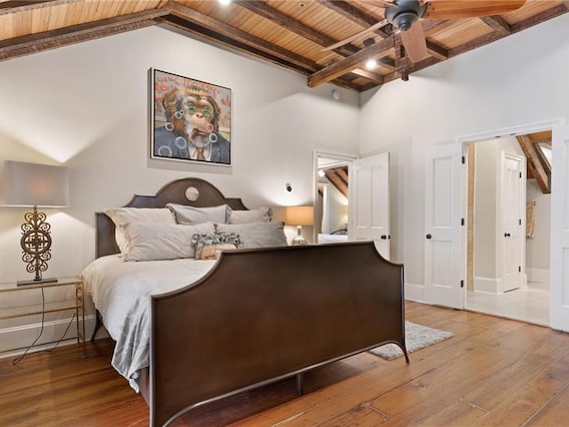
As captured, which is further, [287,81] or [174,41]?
[287,81]

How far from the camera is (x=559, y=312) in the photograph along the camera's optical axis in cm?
358

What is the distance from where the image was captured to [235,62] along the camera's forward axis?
440cm

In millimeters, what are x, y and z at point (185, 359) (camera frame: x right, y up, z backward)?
(-483, -713, -1677)

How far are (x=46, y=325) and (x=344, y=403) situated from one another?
2.67 m

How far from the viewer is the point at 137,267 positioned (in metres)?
2.56

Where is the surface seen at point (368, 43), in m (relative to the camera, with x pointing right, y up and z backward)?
(1.08, 2.19, -4.48)

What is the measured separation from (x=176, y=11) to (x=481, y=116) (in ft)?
12.2

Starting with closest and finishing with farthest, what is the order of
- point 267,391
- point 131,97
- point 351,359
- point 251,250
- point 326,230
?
point 251,250
point 267,391
point 351,359
point 131,97
point 326,230

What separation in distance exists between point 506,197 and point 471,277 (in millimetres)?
1370

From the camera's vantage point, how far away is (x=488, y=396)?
2.21 m

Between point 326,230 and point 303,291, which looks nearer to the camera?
point 303,291

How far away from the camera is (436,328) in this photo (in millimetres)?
3634

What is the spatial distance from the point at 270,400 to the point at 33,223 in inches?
98.5

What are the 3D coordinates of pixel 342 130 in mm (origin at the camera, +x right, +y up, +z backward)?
(914, 1314, -5520)

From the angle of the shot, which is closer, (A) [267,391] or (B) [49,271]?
(A) [267,391]

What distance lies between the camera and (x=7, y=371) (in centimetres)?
255

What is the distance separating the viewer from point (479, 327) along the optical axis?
3678mm

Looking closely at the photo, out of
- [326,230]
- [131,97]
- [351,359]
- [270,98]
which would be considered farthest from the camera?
[326,230]

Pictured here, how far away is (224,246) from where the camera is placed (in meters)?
3.14

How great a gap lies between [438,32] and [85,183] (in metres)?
4.30

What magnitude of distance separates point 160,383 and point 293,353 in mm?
797

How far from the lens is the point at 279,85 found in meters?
4.82
